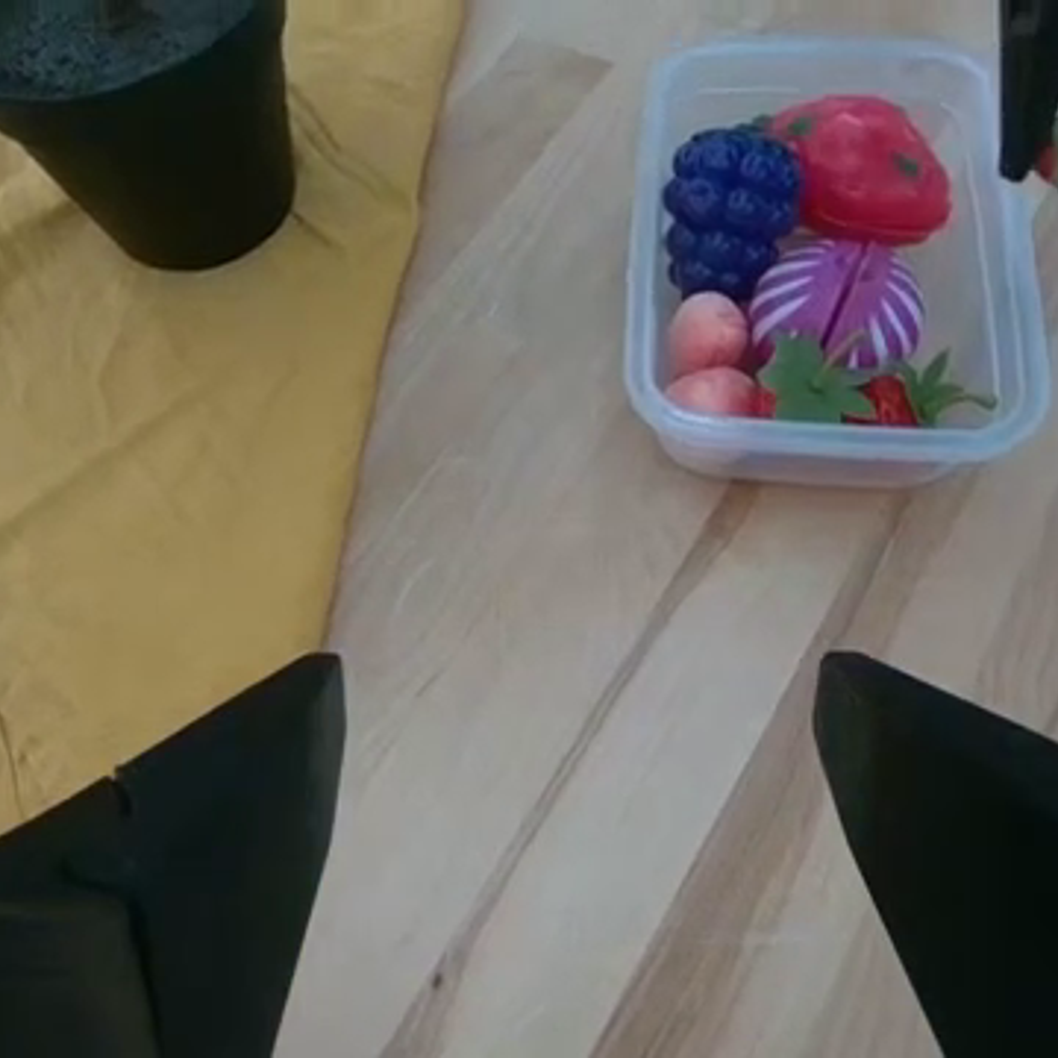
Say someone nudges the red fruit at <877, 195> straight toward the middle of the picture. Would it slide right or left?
Left.
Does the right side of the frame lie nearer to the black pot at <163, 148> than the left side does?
No.
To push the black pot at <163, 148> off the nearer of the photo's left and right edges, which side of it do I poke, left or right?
Right.
